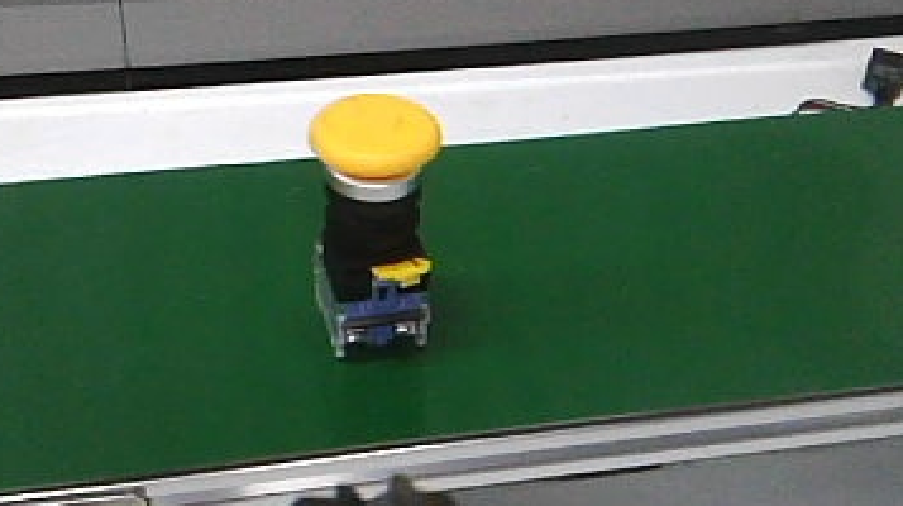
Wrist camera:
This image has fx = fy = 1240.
Edge to edge, how wide is the yellow button @ (370, 137)?
Answer: 1.5 inches
